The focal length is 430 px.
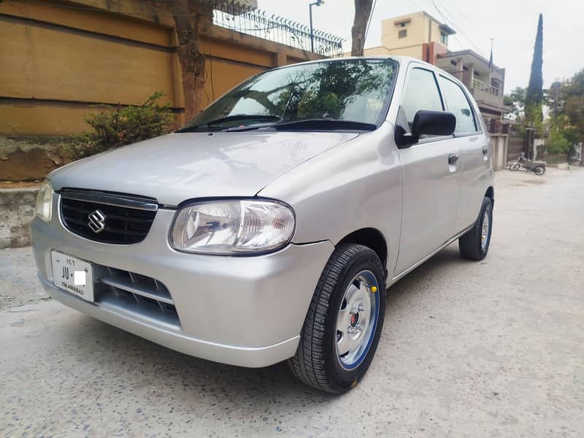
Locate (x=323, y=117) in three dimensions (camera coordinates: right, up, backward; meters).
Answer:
(0.18, 0.57, -2.44)

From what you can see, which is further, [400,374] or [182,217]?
[400,374]

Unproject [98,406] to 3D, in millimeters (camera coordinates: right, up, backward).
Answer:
(-861, -835, -1909)

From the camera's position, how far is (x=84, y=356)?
234cm

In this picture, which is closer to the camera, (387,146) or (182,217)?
(182,217)

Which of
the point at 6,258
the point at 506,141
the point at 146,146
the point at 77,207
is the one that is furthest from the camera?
the point at 506,141

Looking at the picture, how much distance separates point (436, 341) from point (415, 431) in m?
0.88

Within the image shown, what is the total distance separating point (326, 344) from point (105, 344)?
1403 mm

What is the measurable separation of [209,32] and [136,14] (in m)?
1.41

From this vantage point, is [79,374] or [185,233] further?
[79,374]

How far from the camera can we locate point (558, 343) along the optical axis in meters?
2.55

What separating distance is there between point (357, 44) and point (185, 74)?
383cm

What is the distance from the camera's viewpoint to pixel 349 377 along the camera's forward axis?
198 cm

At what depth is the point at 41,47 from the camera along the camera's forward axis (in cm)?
552

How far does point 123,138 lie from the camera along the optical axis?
4.54 metres

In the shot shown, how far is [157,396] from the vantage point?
6.56ft

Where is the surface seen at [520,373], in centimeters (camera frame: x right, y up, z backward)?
(118, -80, -221)

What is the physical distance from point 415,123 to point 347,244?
878mm

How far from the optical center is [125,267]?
174 centimetres

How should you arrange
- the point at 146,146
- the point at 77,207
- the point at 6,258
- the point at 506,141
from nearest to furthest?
1. the point at 77,207
2. the point at 146,146
3. the point at 6,258
4. the point at 506,141

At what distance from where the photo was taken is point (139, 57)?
22.0 ft

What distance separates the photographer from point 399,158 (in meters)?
2.35

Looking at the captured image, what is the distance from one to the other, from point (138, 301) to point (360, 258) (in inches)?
39.2
